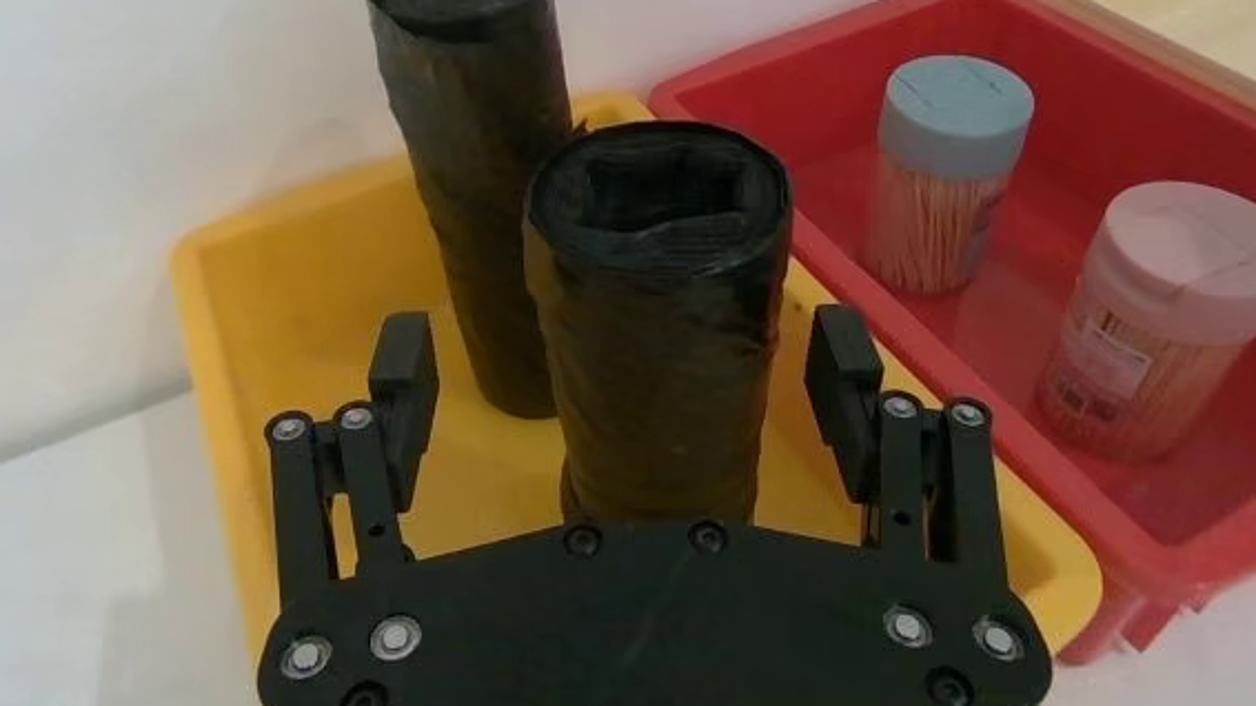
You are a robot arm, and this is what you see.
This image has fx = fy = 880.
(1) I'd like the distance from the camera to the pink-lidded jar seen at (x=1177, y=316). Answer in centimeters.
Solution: Approx. 24.4 cm.
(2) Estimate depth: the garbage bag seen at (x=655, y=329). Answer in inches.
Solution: Approx. 5.9 in.
